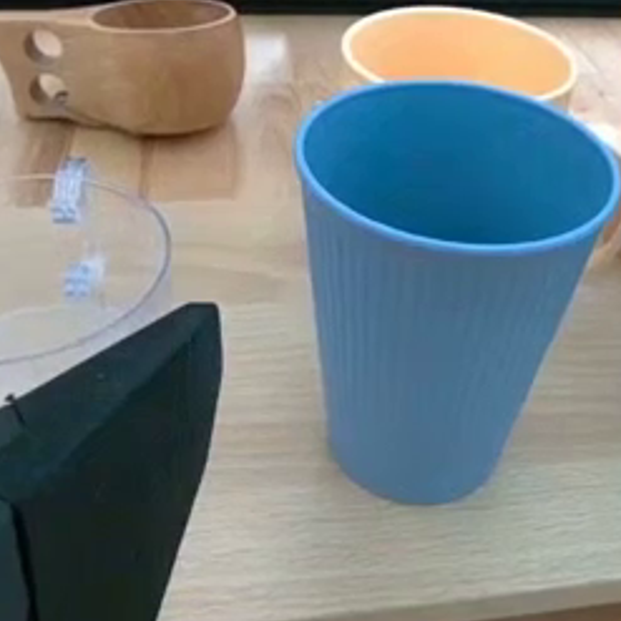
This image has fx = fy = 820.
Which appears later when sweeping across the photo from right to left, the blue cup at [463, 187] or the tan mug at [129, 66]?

The tan mug.

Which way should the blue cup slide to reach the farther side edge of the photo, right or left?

Left.

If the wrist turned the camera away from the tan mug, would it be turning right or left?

Right.

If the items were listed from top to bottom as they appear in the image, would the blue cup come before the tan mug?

No.

